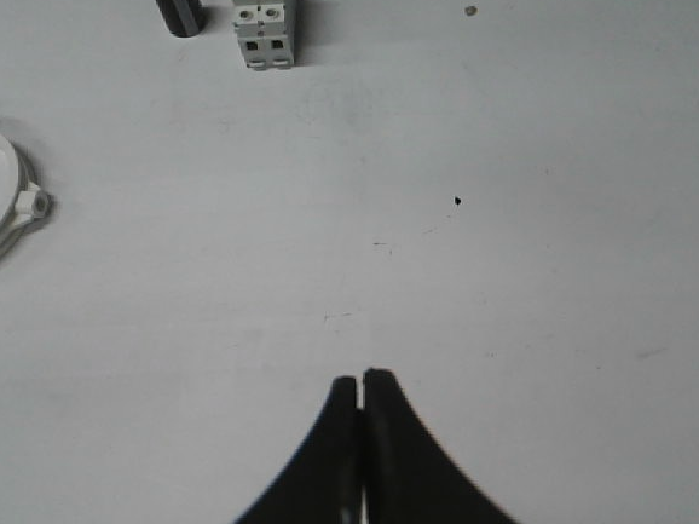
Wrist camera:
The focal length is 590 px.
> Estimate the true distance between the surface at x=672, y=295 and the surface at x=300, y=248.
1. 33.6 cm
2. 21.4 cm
2
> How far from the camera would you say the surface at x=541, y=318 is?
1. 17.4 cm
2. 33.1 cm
2
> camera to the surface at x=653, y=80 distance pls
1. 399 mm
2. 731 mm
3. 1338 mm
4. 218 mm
1
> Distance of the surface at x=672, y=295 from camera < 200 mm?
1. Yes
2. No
2
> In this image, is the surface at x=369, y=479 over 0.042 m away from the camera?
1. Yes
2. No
1
